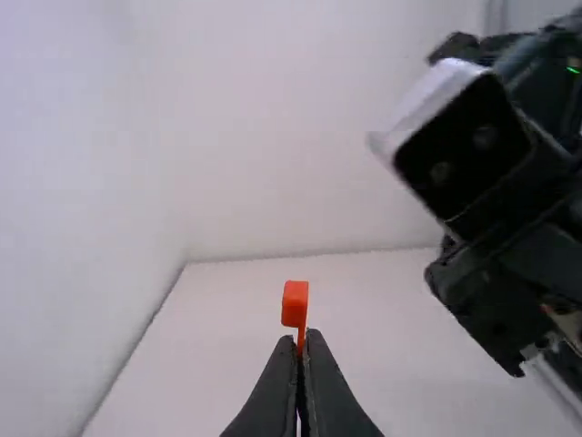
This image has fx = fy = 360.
So how far is the point at (91, 218) from the point at (163, 365), in inches? Roughly is fine.

11 inches.

Compare the point at (211, 68) with the point at (91, 218): which one is closer to the camera?

The point at (91, 218).

Identify the one closer to the camera: the point at (277, 220) or the point at (536, 229).

The point at (536, 229).

What's the straight distance from the point at (277, 220) over to the point at (536, 229), in inches? Roughly is fine.

33 inches.

Let me know the depth of the point at (163, 365). Use inches. Roughly is fine.

24 inches.

